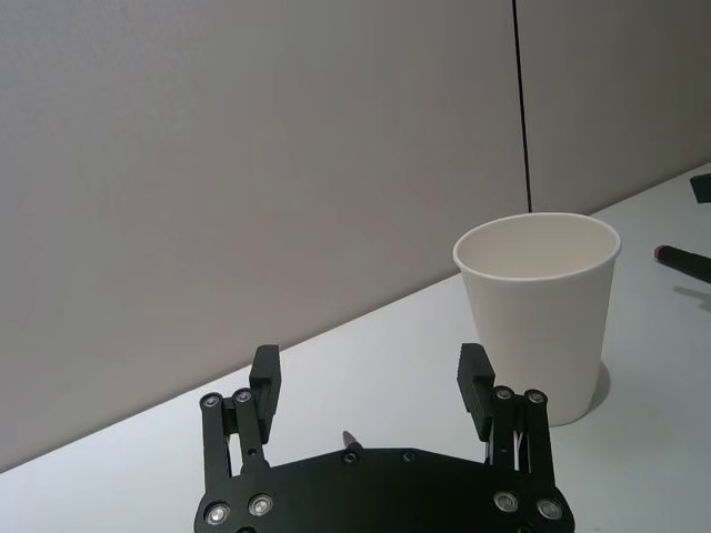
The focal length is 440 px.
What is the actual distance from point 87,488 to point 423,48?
0.444 m

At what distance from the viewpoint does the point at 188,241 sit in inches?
14.11

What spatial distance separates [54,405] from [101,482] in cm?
8.5

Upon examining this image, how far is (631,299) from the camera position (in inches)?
14.17

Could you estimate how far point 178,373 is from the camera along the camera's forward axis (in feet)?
1.287

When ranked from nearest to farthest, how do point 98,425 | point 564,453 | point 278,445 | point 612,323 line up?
point 564,453 → point 278,445 → point 612,323 → point 98,425

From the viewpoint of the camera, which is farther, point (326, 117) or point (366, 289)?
point (366, 289)

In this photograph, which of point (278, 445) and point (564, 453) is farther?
point (278, 445)

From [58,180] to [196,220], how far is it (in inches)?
3.84

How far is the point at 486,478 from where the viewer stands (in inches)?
4.30

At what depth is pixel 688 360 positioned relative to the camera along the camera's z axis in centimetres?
28.9

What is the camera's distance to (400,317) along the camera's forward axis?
1.393 ft

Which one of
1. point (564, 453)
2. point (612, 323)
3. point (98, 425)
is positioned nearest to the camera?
point (564, 453)

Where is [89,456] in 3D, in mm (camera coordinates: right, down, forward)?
(-213, 152, 348)

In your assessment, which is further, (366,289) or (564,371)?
(366,289)

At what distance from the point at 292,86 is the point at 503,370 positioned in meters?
0.266

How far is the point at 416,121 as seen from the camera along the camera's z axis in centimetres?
40.3

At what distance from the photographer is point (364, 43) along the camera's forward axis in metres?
0.362

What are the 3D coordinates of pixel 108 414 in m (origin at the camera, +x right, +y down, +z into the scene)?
(-0.215, 0.128, 0.379)

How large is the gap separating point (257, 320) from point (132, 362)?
11.0 centimetres

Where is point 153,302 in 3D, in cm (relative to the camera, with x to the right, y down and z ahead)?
(-16.7, 2.8, 36.4)

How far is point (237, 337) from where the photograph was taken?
0.403m

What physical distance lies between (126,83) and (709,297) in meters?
0.468
